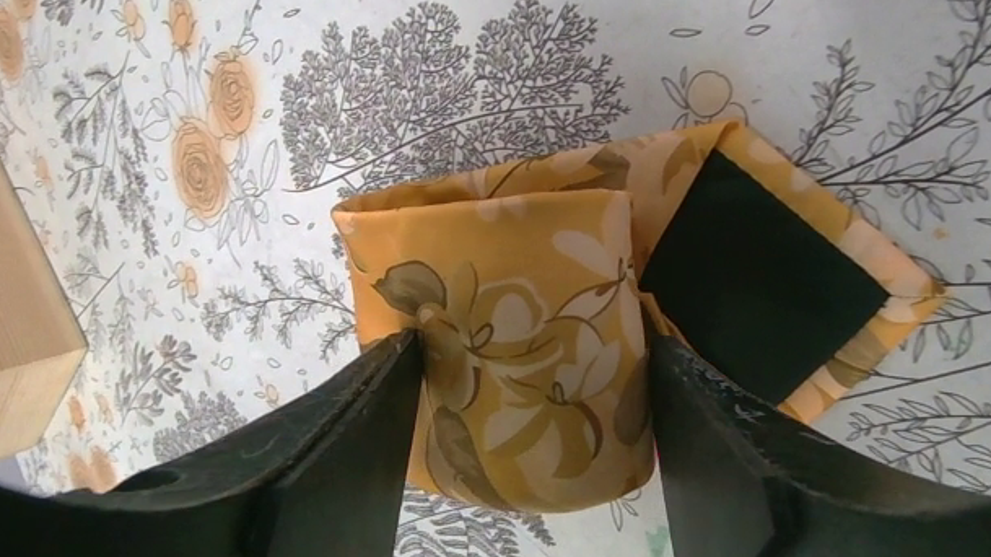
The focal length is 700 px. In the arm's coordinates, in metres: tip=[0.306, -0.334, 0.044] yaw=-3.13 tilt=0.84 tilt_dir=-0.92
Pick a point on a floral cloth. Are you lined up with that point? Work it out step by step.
Floral cloth: at (498, 253)
Spot straight below the gripper: (536, 352)
Offset right in the picture ≈ 0.008 m (as if seen from straight overhead; perspective puts the point's pixel left of the landing spot)
Offset up in the picture ≈ 0.026 m
Picture right, in the arm's axes = (cos(yaw), sin(yaw)) = (cos(-3.13), sin(-3.13)) = (-1.000, -0.012)
Picture up, in the arm's axes = (-sin(yaw), cos(yaw)) = (0.012, -1.000)
Move = offset right × picture right + offset up × picture up = 0.008 × (-1.000, -0.012) + 0.026 × (0.012, -1.000) = (-0.008, -0.026) m
New position = tip + move = (0.306, -0.334) + (-0.008, -0.026) = (0.298, -0.360) m
Distance to move = √((-0.008)² + (-0.026)²) = 0.027 m
Lined up (within 0.02 m)? 0.027 ≥ 0.02, so no
